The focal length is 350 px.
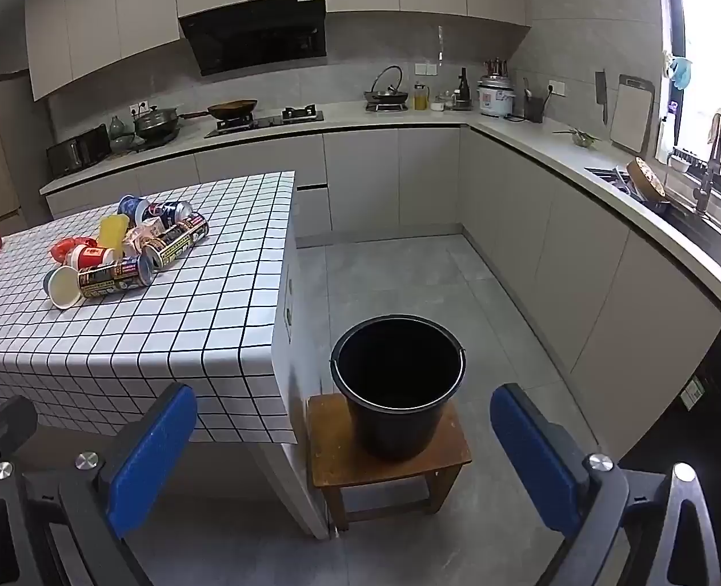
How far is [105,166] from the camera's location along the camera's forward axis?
179.3 centimetres

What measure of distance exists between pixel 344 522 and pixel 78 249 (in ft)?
3.205

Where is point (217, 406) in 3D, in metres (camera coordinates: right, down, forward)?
(-0.185, 0.151, 0.417)

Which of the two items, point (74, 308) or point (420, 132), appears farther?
point (420, 132)

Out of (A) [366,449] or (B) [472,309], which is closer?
(A) [366,449]

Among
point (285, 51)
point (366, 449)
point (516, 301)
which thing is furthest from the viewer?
point (285, 51)

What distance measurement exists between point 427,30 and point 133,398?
2.625 metres

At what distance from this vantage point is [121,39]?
138.2 cm

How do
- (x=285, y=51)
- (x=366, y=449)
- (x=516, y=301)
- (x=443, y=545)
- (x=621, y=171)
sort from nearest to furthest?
(x=366, y=449), (x=443, y=545), (x=621, y=171), (x=516, y=301), (x=285, y=51)

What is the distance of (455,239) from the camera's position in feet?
7.587

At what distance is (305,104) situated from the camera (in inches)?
86.72

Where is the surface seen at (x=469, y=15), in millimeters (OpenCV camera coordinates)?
(709, -1715, 1602)

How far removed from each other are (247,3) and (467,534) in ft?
8.884

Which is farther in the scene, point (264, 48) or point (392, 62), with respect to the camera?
point (392, 62)

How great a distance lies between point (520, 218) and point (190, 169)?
1.851m

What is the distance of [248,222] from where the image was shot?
65.7 centimetres

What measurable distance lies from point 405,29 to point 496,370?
2.220 metres

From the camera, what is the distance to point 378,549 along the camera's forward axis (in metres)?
0.872

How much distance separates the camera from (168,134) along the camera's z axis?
1.947 m

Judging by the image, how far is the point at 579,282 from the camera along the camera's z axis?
1.143 metres

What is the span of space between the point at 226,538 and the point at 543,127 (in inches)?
97.64

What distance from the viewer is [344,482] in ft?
2.216

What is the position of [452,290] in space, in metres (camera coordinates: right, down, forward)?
(0.505, -0.014, 1.886)
